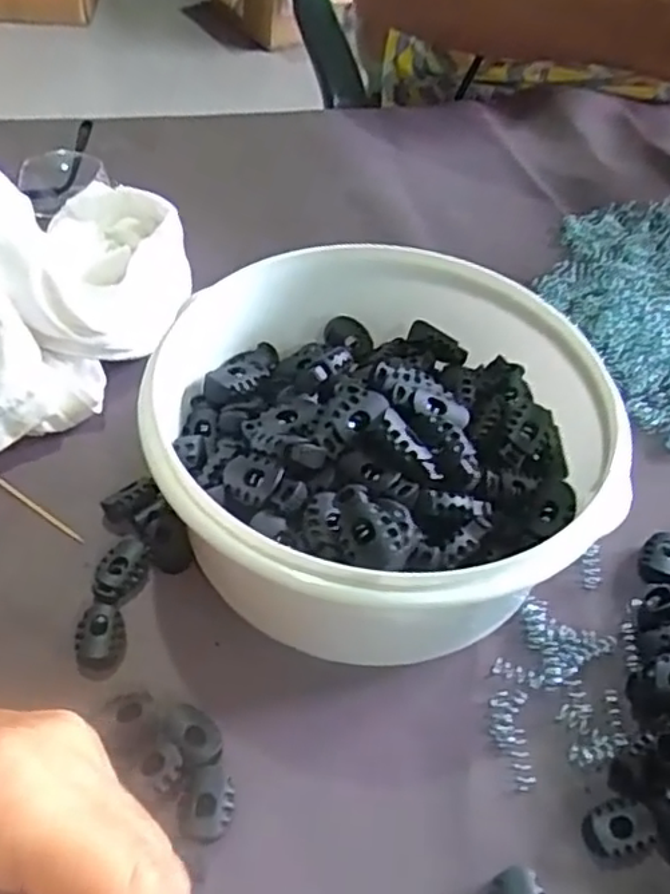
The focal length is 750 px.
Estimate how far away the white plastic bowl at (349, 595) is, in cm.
28.6
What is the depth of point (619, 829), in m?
0.24
